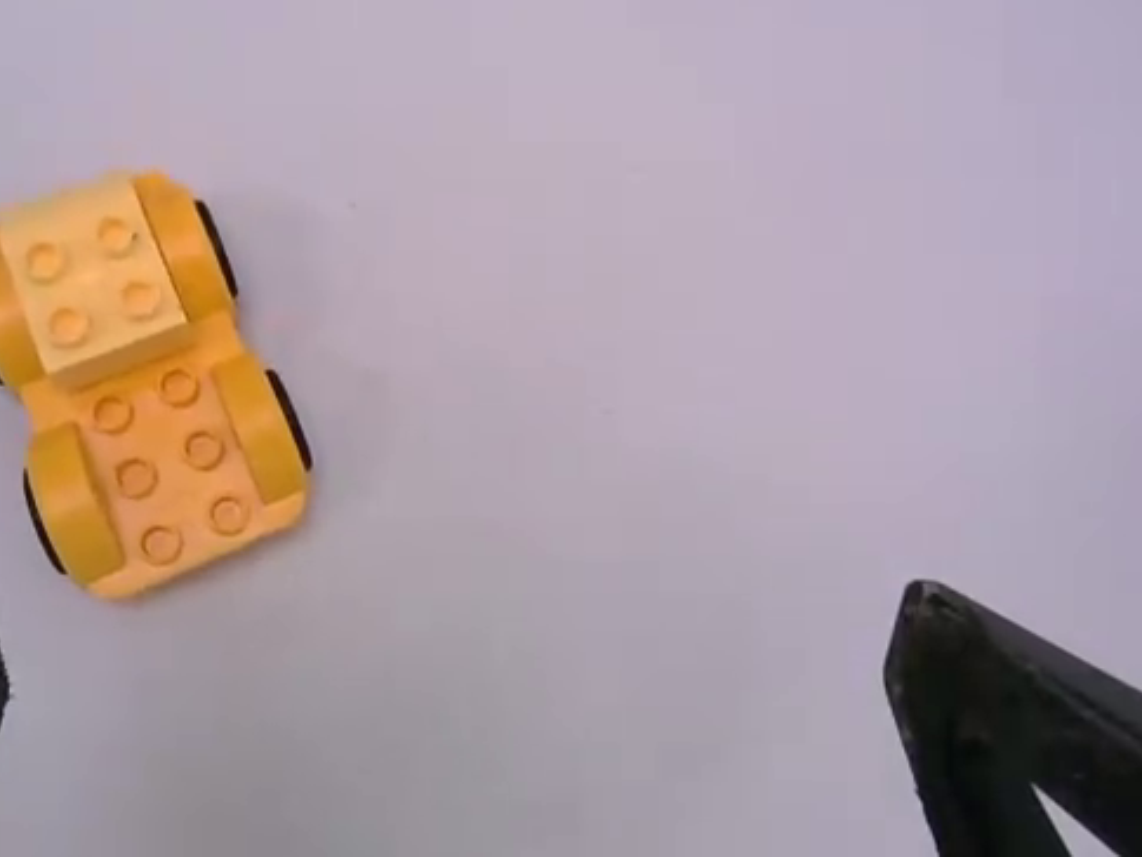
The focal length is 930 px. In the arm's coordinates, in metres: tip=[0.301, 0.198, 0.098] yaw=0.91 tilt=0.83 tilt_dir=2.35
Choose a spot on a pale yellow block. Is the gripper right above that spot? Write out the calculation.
Pale yellow block: pixel (93, 278)
Spot straight below the gripper: (363, 648)
Offset right in the image ~ -0.063 m
Offset up in the image ~ 0.075 m
Image right, in the arm's axes = (cos(yaw), sin(yaw)) = (cos(0.91), sin(0.91)) = (0.614, 0.790)
Image up, in the arm's axes = (-sin(yaw), cos(yaw)) = (-0.790, 0.614)
Move = offset right * image right + offset up * image up = -0.063 * (0.614, 0.790) + 0.075 * (-0.790, 0.614) = (-0.098, -0.004) m
Goal = tip + move = (0.301, 0.198) + (-0.098, -0.004) = (0.203, 0.194) m
Distance to move = sqrt((-0.098)**2 + (-0.004)**2) = 0.098 m
Lined up (within 0.02 m)? 0.098 >= 0.02, so no
